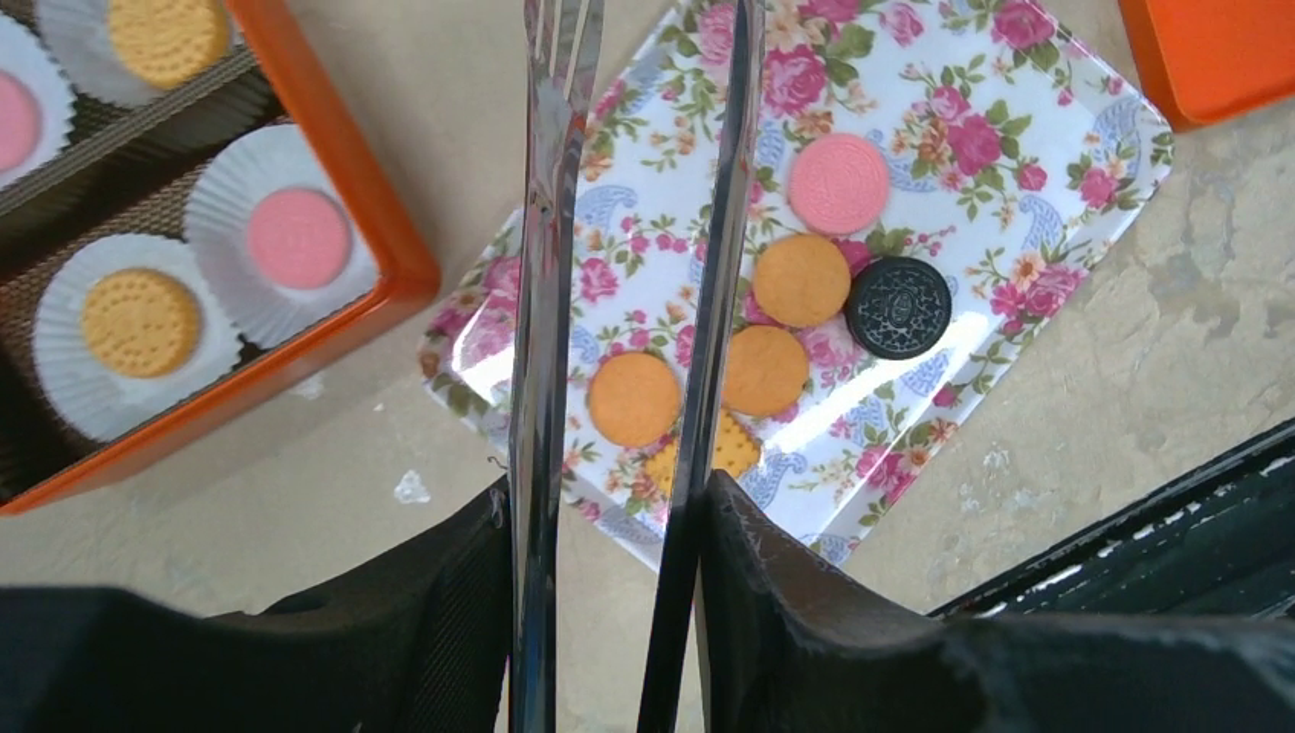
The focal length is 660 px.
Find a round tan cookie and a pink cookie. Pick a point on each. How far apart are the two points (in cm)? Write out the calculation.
Round tan cookie: pixel (141, 316), depth ≈ 28.7 cm
Pink cookie: pixel (839, 184), depth ≈ 28.9 cm
Offset across the image ≈ 31.4 cm
Depth offset = 28.9 - 28.7 = 0.2 cm
Total distance = √(offset across the image² + depth offset²) = √(31.4² + 0.2²) = 31.4 cm
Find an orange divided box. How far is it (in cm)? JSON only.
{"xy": [1211, 45], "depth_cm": 29.2}
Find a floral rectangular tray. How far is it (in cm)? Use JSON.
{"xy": [1026, 145], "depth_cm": 29.4}
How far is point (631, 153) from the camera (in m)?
0.294
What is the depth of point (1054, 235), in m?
0.298
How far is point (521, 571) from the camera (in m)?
0.123
